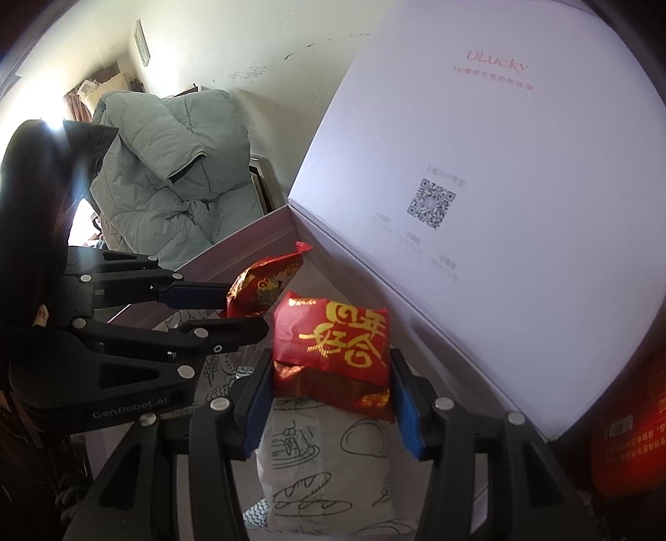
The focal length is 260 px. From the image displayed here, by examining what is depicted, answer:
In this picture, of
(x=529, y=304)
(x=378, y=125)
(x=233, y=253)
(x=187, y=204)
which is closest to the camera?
(x=529, y=304)

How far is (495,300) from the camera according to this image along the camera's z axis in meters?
0.086

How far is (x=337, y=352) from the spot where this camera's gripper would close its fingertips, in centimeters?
3.7

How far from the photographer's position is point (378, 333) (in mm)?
101

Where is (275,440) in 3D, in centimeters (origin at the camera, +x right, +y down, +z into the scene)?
(-2.2, 6.1, 8.9)

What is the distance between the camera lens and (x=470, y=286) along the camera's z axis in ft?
0.309

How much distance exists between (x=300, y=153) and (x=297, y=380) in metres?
0.554

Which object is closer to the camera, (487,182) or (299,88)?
(487,182)

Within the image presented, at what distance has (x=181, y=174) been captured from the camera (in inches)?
19.77

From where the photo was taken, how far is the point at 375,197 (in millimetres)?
129

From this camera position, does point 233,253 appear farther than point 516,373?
Yes

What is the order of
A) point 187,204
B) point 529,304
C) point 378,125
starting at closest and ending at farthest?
1. point 529,304
2. point 378,125
3. point 187,204

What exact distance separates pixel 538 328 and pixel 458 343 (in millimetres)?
37

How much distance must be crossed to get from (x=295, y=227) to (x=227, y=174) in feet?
1.823

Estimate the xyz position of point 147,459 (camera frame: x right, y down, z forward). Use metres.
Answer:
(-0.050, 0.047, 0.044)

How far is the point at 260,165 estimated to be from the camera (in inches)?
27.48

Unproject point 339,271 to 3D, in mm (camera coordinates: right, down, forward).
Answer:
(6, -11, 175)

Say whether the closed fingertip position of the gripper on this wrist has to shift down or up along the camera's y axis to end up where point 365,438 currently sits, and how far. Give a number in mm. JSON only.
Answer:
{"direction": "down", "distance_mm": 24}

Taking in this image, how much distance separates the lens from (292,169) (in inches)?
23.53

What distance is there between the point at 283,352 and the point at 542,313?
10.5cm

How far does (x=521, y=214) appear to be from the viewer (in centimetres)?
7.6

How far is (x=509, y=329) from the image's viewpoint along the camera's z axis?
3.22 inches

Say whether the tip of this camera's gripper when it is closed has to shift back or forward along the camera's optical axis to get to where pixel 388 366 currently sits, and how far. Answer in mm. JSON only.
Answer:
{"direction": "back", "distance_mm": 31}

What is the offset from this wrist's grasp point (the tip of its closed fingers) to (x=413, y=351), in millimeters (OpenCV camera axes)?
(44, -2, 2)

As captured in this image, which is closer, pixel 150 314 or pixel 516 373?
pixel 516 373

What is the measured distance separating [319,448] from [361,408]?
0.023m

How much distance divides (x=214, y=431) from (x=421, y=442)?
0.061 meters
